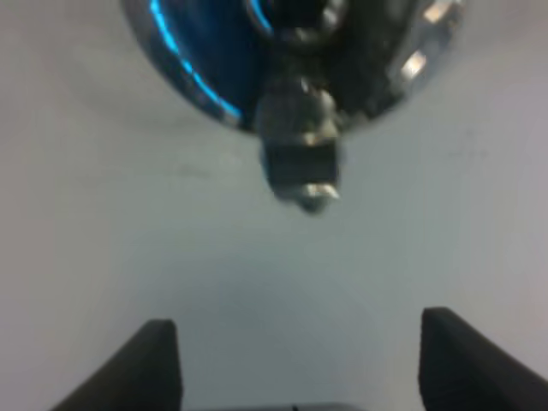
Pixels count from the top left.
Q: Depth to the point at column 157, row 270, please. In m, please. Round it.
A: Roughly 0.25 metres.
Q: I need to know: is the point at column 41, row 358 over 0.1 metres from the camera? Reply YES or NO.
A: YES
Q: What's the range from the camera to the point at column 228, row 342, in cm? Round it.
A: It's 26 centimetres away.
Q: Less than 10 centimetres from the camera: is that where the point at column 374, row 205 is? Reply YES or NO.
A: NO
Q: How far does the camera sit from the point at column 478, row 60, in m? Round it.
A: About 0.21 metres from the camera.
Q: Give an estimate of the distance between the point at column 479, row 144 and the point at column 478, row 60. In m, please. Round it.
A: Around 0.04 metres.
